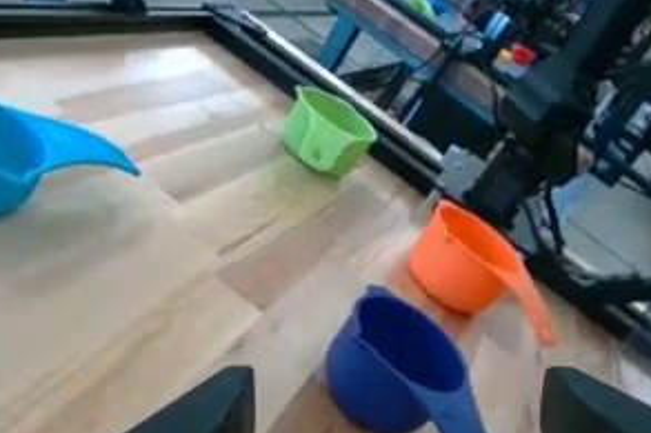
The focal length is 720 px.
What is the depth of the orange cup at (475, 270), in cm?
56.1
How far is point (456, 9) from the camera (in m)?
2.306
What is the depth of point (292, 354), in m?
0.414
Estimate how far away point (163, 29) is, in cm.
71.3
